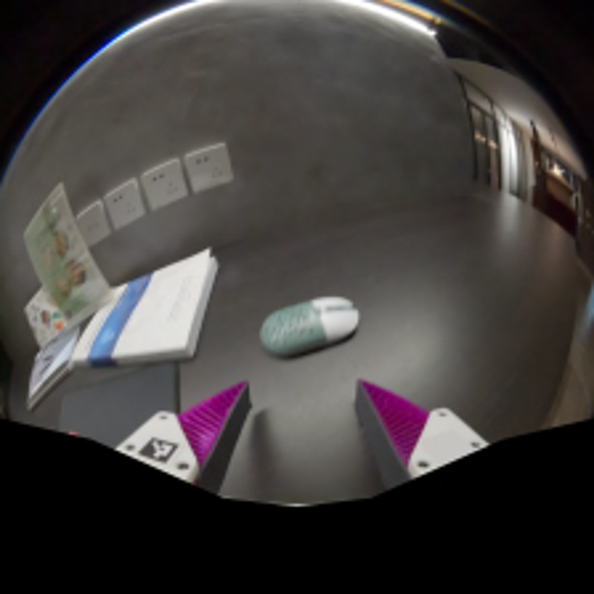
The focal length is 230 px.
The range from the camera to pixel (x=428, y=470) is fifty-two millimetres.
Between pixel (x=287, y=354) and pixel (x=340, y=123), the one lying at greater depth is pixel (x=340, y=123).
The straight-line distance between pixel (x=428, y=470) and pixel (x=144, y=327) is three hundred fifty-eight millimetres.
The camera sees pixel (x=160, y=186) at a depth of three hundred eighty millimetres.
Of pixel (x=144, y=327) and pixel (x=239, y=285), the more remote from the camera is pixel (x=239, y=285).
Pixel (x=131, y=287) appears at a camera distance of three hundred ninety-seven millimetres.
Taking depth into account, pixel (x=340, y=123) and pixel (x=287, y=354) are five hundred twenty-six millimetres apart.
